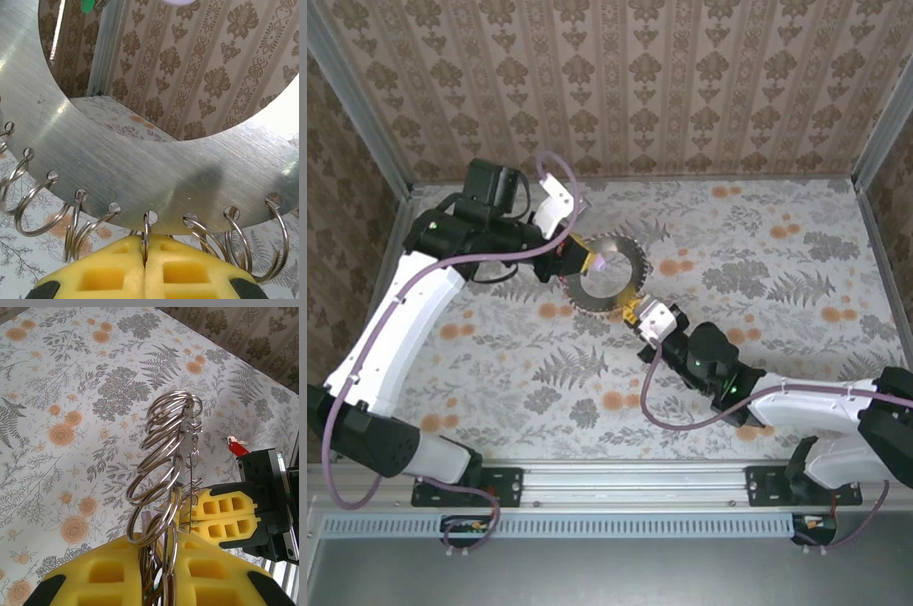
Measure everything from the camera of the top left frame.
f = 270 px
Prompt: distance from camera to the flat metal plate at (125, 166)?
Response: 8.4 cm

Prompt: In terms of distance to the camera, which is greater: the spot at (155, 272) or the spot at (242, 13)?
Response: the spot at (242, 13)

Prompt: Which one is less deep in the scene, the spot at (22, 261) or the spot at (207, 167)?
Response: the spot at (207, 167)

